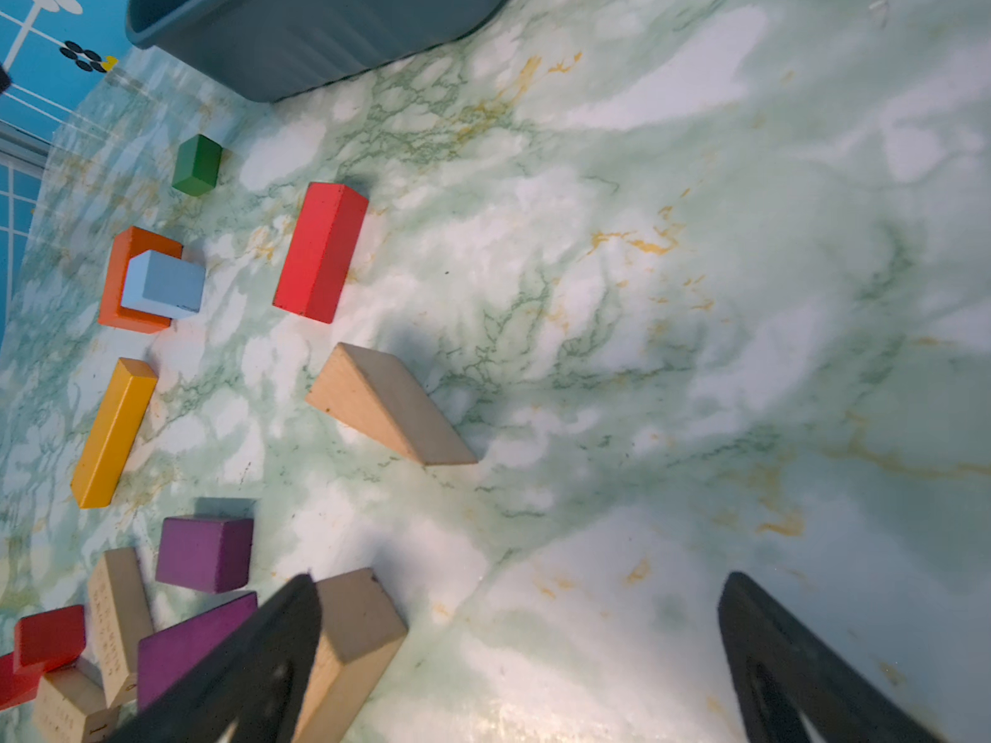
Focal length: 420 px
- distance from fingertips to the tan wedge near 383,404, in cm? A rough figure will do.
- 7 centimetres
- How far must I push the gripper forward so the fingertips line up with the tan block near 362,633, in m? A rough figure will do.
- 0.02 metres
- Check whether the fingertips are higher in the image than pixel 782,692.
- yes
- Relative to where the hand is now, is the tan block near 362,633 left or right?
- left
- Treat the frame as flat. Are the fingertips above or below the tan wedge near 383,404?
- below
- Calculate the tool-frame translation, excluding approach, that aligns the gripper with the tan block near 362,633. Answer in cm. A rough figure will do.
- 5 centimetres left; 5 centimetres down
